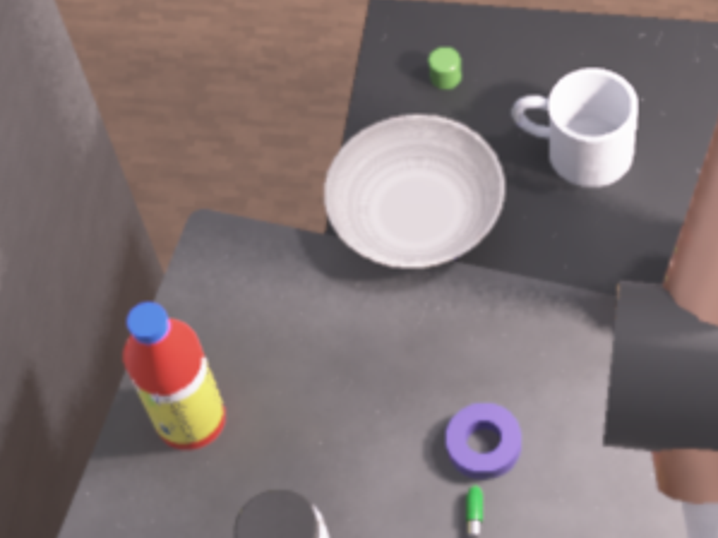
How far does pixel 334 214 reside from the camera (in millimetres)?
1505

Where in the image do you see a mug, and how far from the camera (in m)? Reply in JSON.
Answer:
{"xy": [587, 116], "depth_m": 1.565}

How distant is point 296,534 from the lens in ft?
4.17

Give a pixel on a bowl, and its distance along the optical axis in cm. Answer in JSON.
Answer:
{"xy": [414, 190], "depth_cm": 154.3}

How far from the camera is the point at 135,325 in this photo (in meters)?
1.29

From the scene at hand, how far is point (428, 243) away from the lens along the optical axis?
1.51 metres

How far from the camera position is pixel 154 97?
8.711ft
